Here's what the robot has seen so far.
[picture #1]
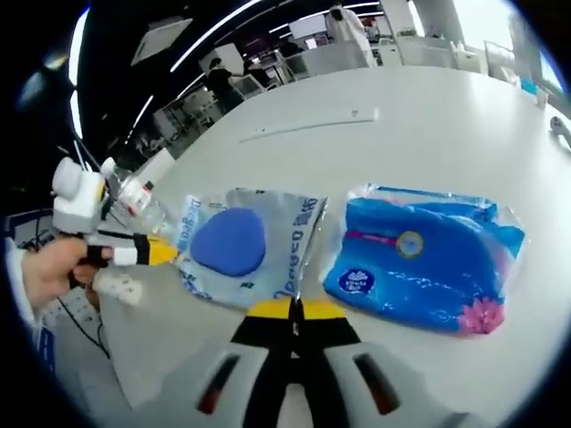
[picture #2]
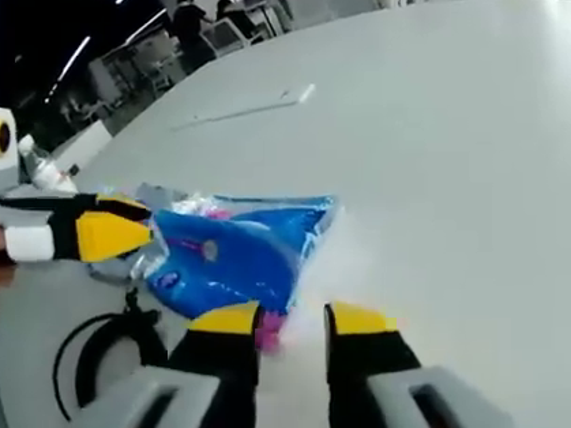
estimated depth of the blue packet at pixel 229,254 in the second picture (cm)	18.1
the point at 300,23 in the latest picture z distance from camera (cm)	123.3
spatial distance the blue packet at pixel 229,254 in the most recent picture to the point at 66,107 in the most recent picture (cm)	625.5
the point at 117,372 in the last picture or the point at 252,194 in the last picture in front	point at 117,372 in the last picture
